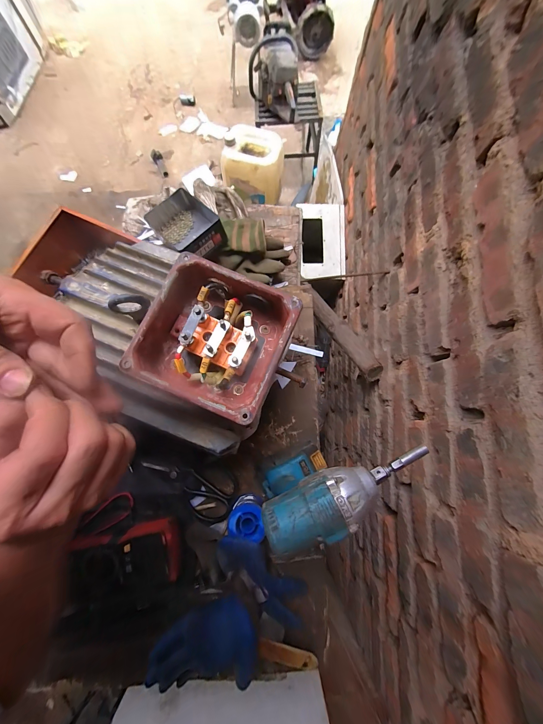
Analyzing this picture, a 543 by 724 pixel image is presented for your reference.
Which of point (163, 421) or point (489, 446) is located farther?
point (489, 446)

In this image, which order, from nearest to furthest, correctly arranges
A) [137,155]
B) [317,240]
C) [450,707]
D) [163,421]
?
[163,421], [450,707], [317,240], [137,155]

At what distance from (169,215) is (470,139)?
53.6 cm

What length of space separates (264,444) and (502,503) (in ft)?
1.15

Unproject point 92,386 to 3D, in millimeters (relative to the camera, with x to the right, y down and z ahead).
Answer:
(-126, 17, 185)

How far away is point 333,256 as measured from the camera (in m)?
1.04

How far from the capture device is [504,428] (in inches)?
12.52

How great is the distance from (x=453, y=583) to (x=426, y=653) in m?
0.17

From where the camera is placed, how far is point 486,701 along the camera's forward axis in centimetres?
33.4

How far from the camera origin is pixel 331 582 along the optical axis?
3.193 feet

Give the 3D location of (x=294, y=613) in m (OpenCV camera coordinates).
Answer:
(0.038, 0.417, 0.436)

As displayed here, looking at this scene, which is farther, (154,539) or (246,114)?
(246,114)

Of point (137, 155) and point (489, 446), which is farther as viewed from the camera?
point (137, 155)

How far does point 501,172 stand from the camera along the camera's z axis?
347 millimetres

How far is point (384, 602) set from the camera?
0.60 meters

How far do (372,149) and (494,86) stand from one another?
53.6cm

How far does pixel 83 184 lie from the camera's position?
1764 millimetres

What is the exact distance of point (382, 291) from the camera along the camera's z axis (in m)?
0.69

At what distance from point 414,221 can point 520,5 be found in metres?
0.27

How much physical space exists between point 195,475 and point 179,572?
0.14 meters

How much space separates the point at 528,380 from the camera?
0.980 ft

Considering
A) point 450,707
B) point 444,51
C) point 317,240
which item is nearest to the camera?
point 450,707

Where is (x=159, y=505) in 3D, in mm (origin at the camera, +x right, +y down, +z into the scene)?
(-201, 258, 473)
